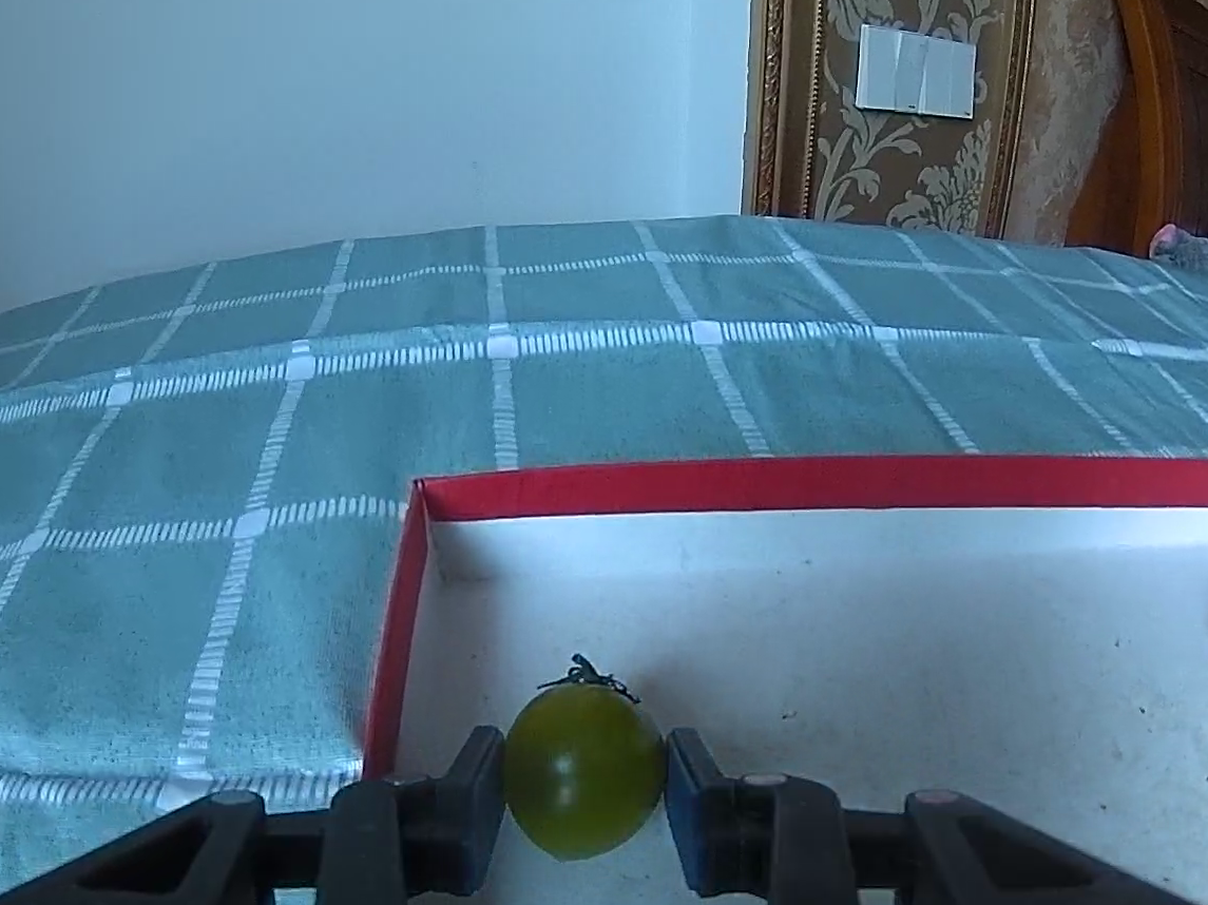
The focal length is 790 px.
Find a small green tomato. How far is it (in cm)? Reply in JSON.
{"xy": [583, 772], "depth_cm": 13.3}
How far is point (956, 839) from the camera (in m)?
0.08
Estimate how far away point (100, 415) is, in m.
0.30
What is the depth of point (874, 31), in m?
0.59
